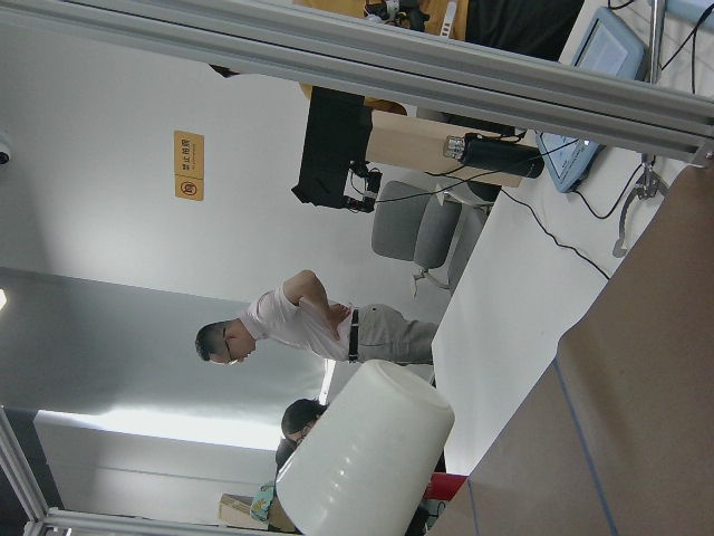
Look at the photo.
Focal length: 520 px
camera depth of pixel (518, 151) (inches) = 45.9
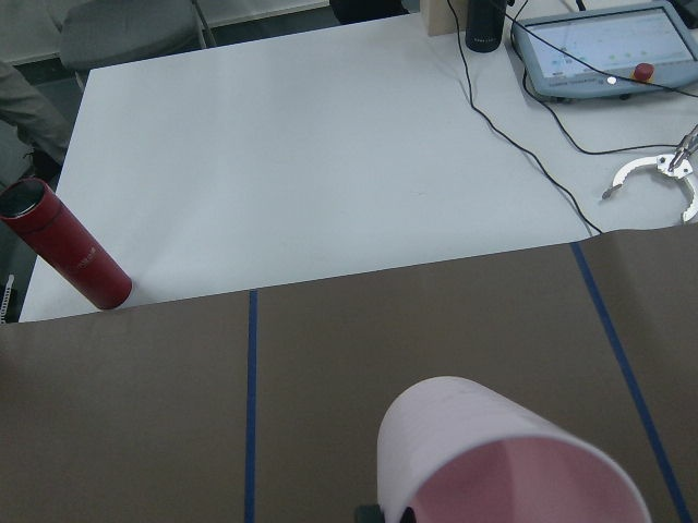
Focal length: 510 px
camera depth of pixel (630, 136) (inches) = 32.9
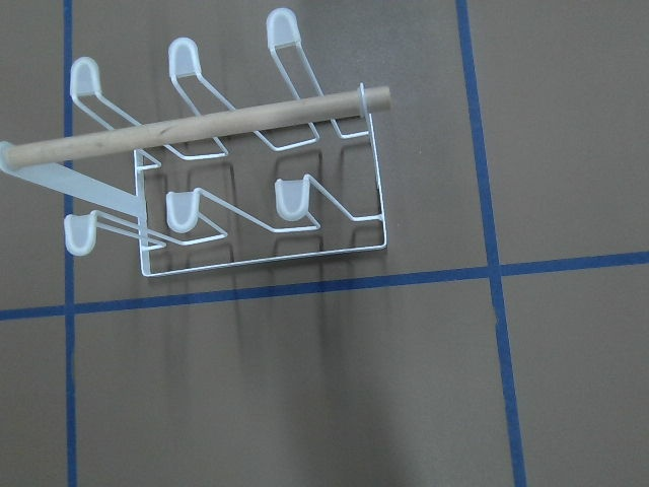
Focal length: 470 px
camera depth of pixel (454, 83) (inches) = 16.7
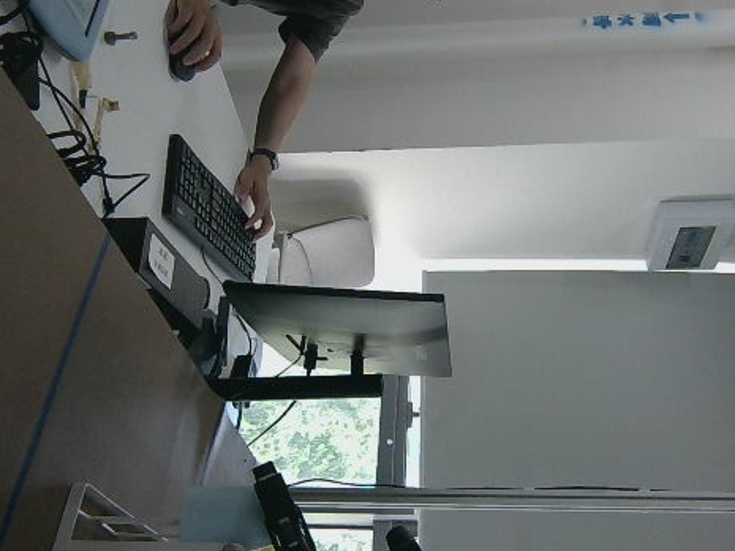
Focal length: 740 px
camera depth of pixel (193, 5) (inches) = 48.8
